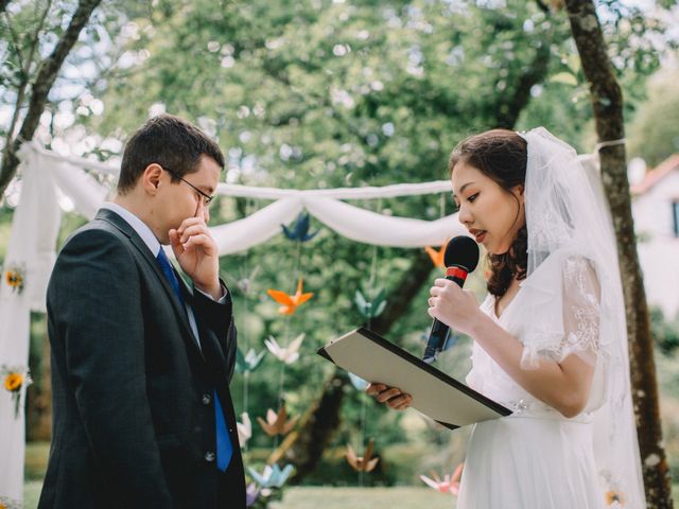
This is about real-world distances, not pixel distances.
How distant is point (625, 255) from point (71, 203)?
9.88ft

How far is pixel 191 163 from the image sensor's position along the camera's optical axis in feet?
6.89

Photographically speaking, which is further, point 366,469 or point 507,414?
point 366,469

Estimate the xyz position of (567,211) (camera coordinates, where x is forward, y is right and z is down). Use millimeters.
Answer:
(2230, 726, -137)

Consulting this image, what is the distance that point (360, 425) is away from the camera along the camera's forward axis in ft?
33.8

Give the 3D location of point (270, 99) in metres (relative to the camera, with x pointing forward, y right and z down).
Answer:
(7.61, -0.76, -1.69)

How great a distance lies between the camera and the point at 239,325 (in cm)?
926

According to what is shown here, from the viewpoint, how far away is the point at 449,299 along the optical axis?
2.03 metres

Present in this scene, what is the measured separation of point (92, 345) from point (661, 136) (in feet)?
86.8

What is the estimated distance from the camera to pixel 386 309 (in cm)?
748

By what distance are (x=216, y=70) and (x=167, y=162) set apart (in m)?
5.45

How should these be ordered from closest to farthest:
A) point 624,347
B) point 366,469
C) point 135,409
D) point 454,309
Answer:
point 135,409, point 454,309, point 624,347, point 366,469

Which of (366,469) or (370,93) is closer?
(366,469)

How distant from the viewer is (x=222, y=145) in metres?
7.47

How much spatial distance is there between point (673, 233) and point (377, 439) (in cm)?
1441

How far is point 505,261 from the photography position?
2.40 m

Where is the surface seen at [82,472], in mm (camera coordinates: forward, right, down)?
(1691, -622, 527)

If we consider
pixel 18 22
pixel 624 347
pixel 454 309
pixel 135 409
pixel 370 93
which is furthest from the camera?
pixel 370 93

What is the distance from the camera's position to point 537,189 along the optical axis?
2193 mm

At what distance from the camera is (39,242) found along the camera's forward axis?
12.3ft

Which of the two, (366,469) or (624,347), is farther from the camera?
(366,469)

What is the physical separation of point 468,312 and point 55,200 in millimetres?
2654

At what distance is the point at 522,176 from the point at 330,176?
484 cm
